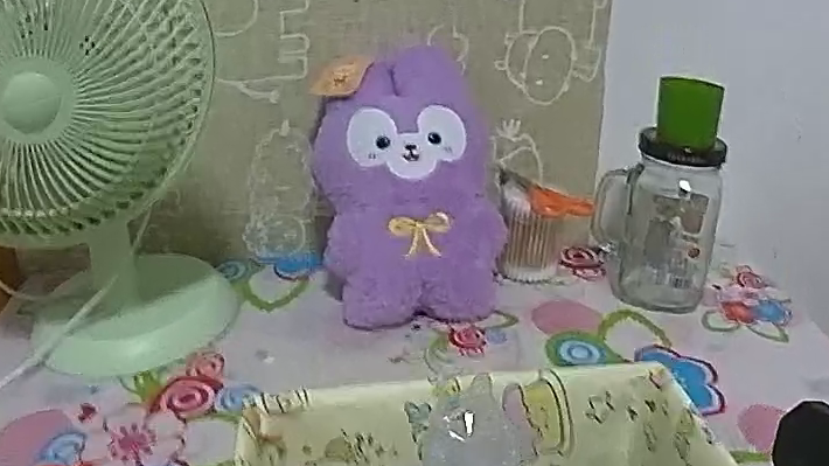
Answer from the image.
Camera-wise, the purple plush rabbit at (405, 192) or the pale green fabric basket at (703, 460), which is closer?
The pale green fabric basket
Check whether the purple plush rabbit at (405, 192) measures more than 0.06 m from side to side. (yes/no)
Yes
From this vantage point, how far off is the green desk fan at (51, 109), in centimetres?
33.4 cm
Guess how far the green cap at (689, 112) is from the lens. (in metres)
0.503 m
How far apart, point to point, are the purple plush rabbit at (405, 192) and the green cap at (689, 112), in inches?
8.7 in
